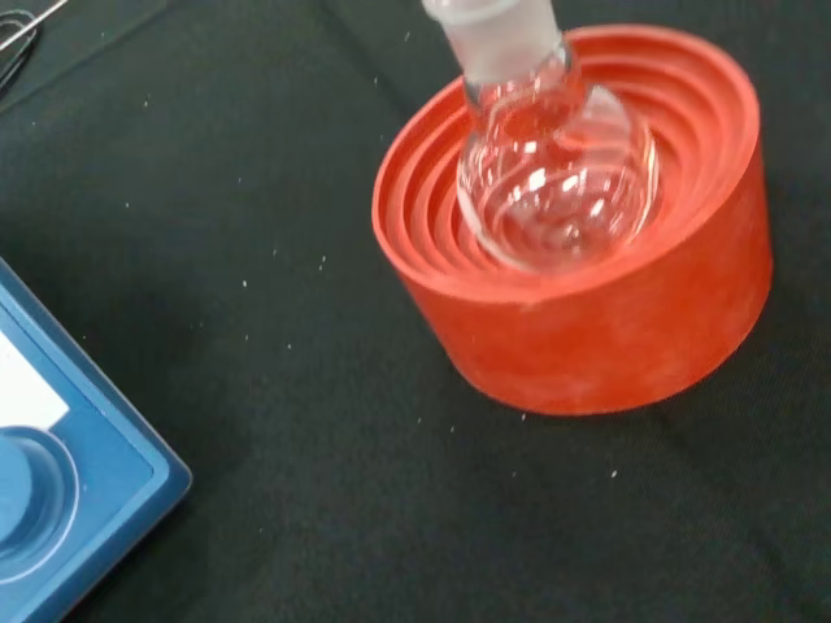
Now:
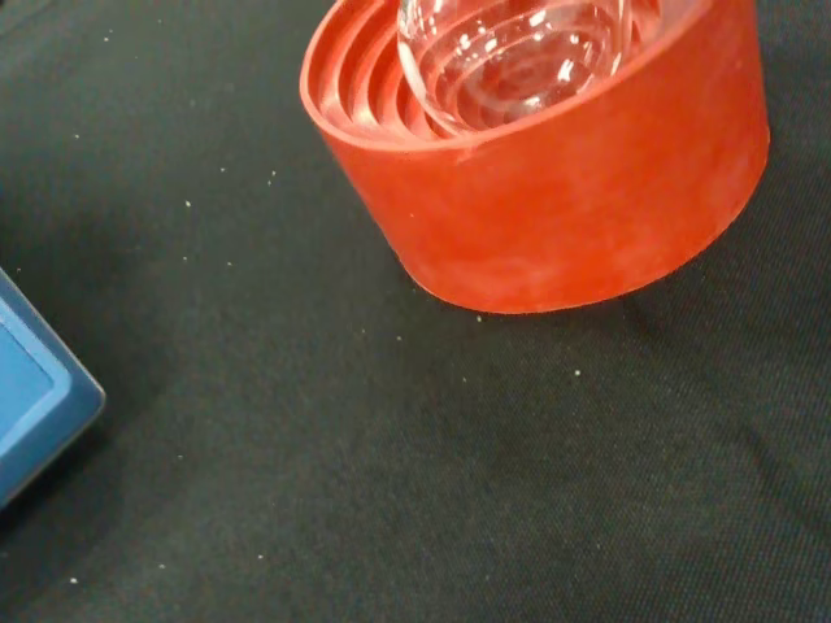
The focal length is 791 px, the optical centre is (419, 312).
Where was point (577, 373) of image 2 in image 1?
[614, 473]
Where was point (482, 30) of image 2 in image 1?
[531, 184]
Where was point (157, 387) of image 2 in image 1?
[233, 463]
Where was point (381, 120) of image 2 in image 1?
[437, 240]
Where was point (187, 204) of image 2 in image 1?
[244, 283]
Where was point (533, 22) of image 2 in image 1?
[573, 180]
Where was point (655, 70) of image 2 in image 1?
[687, 245]
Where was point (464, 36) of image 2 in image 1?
[516, 188]
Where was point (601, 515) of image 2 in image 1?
[639, 604]
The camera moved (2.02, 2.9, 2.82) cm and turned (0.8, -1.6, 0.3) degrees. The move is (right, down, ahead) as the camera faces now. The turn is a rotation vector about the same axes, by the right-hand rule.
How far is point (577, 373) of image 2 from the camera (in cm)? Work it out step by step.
In image 1: (614, 473)
Lens distortion: small
Without the rotation = (614, 473) rotated by (-0.8, 1.6, -0.3) degrees = (639, 485)
Disparity in y = 485 − 373 = 112 px
Pixels from centre = 485 − 312 = 173 px
Depth = (focal length × move down − pixels from centre × move ahead) / disparity = (791 × 2.9 − 173 × 2.82) / 112 = (2293.9 − 487.86) / 112 = 1806.04 / 112 = 16.1 cm
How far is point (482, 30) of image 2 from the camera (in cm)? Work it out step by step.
In image 1: (531, 184)
Lens distortion: small
Without the rotation = (531, 184) rotated by (-0.8, 1.6, -0.3) degrees = (553, 194)
Disparity in y = 194 − 30 = 164 px
Pixels from centre = 194 − 312 = -118 px
Depth = (focal length × move down − pixels from centre × move ahead) / disparity = (791 × 2.9 − (-118) × 2.82) / 164 = (2293.9 − (-332.76)) / 164 = 2626.66 / 164 = 16.0 cm
